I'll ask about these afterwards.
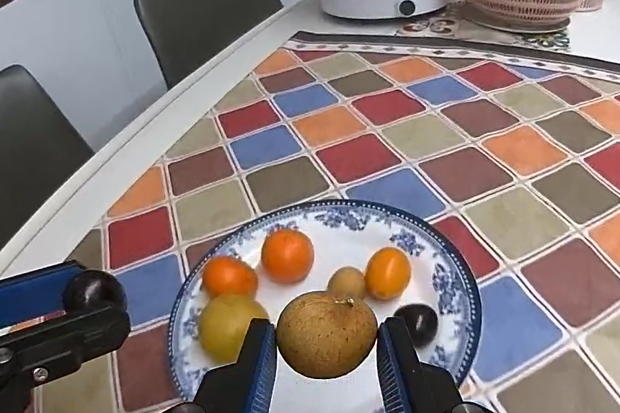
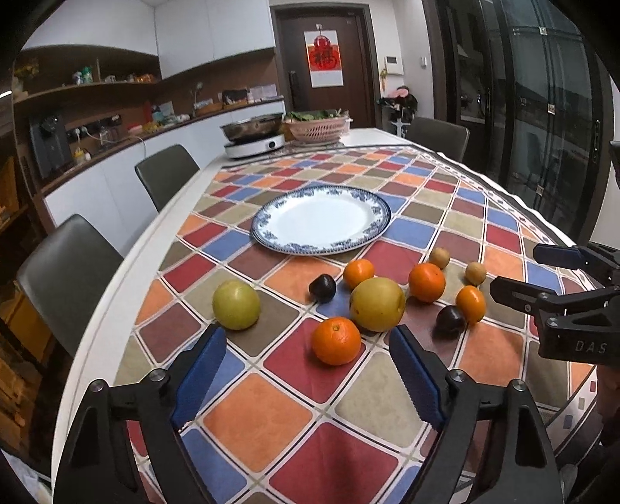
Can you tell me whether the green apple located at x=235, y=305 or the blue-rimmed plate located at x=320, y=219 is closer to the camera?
The green apple
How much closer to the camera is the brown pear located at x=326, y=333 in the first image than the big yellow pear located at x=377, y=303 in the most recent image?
7.1 centimeters
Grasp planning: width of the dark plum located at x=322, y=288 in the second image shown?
2.8 centimeters
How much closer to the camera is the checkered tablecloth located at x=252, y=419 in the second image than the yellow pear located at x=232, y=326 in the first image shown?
10.5 centimeters
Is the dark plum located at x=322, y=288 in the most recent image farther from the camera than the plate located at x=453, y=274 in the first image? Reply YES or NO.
NO
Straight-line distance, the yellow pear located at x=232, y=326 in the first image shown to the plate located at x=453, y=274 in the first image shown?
15.5 centimeters
